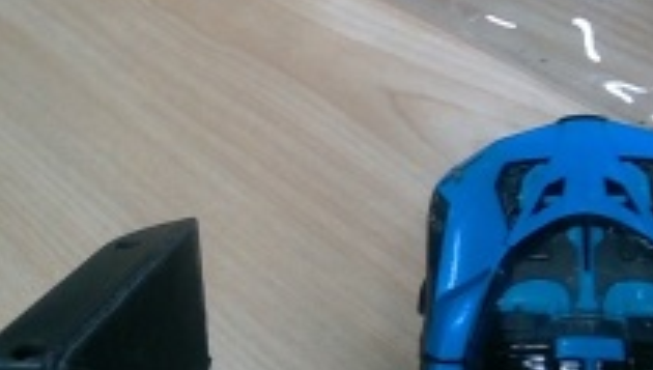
What's the camera depth reading for the table near (135, 54)? Roughly is fine. Don't use digits.

Twenty-four centimetres.

How far is point (592, 13) beyond the toy car near (595, 368) as seen from the camera? Roughly is fine. Don't use digits.

Eight centimetres.

Is it point (122, 262) or point (368, 287) that's farther from the camera?

Point (368, 287).

Does point (461, 69) lie farther from the camera than point (617, 334)?

Yes.

Camera-to-point (91, 178) range? Roughly is fine. Don't use digits.

Twenty-one centimetres.

need distance the table near (135, 54) to the toy car near (595, 368)
Roughly is fine. Don't use digits.

Eighteen centimetres.

Is point (480, 206) nearer than 24 centimetres to the camera or not?

Yes.

Point (122, 262) from point (368, 287), distance? Roughly is fine. Don't use digits.

Nine centimetres.

